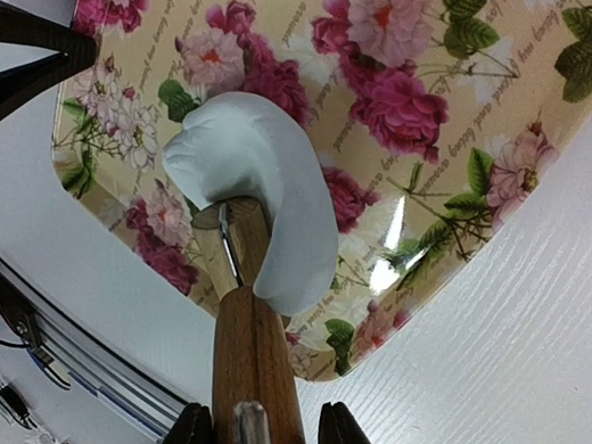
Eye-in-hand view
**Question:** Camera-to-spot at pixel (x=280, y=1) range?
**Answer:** about 132 millimeters

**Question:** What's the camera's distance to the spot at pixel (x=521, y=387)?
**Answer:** about 164 millimeters

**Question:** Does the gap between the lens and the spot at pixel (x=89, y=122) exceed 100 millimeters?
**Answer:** yep

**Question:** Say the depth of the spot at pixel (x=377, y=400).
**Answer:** about 205 millimeters

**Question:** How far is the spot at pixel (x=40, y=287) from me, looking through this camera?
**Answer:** about 331 millimeters

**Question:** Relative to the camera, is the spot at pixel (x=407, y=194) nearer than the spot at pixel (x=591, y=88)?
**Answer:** nope

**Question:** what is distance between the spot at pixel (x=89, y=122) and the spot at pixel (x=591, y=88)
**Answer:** about 240 millimeters

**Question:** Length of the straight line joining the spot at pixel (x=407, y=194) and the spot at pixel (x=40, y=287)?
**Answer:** about 358 millimeters

